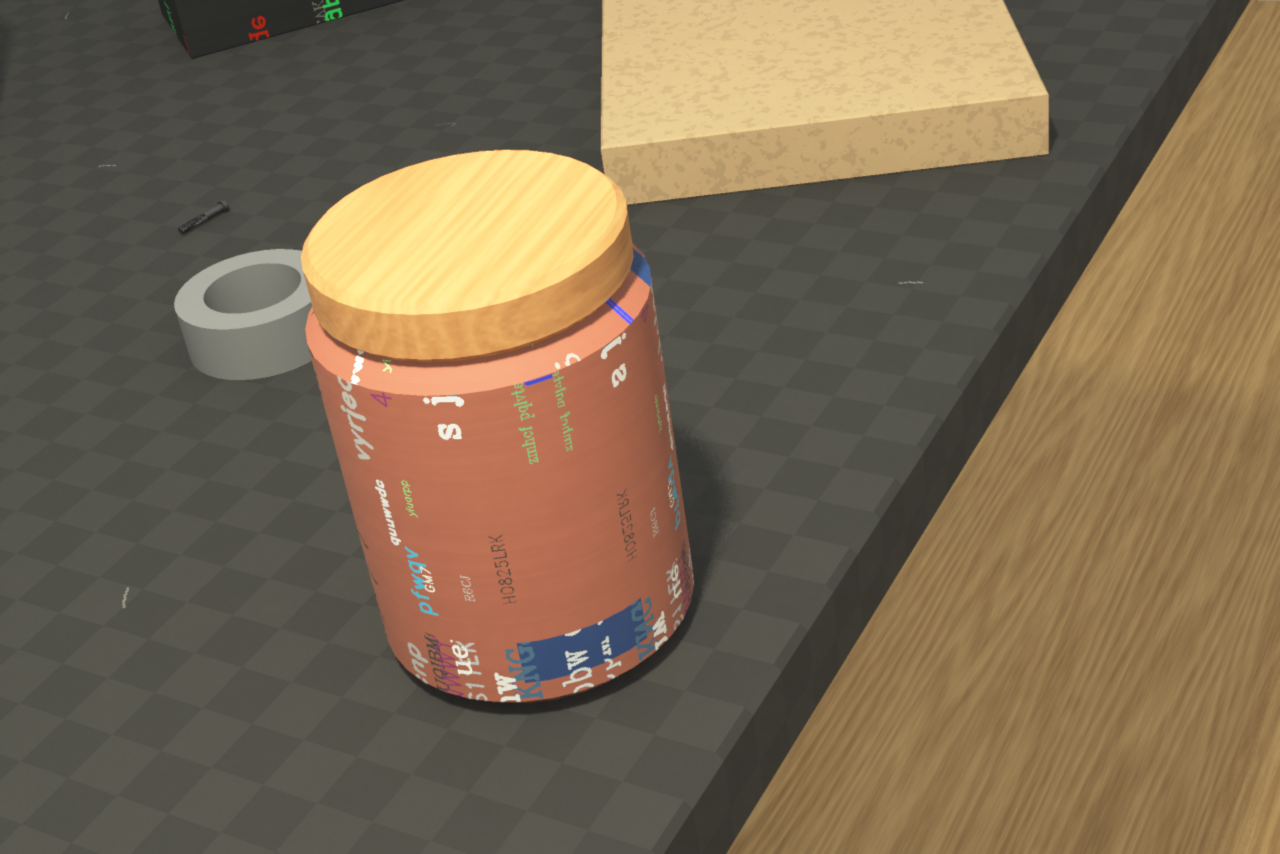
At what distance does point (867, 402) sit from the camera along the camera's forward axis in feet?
1.725

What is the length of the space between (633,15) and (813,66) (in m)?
0.097

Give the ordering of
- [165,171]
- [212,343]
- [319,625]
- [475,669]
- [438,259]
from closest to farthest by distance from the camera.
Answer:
[438,259] < [475,669] < [319,625] < [212,343] < [165,171]

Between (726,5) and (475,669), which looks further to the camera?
(726,5)

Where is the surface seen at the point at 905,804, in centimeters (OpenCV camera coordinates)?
(24.2, 34.4, 166.1)

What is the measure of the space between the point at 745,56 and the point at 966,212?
0.119 meters

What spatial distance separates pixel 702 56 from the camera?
687mm

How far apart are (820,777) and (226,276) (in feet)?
3.944

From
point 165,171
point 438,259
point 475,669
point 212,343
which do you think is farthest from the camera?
point 165,171

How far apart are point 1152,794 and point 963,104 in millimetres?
1153

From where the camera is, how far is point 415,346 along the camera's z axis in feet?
1.247

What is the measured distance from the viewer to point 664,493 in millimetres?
426

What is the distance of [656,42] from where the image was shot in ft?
2.308

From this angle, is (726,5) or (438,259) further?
(726,5)

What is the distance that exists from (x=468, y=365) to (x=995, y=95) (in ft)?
1.009

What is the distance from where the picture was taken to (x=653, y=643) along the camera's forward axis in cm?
43.8

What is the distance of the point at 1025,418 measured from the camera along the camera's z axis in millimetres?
2133

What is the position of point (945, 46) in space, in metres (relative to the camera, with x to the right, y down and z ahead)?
(0.111, -0.139, 0.666)

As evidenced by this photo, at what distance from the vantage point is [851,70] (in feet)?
2.162

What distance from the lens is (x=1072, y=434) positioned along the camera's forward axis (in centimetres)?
209.5

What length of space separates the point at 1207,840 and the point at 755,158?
1.142 meters

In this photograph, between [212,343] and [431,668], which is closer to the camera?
[431,668]

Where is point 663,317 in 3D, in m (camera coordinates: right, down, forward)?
(0.007, -0.035, 0.580)
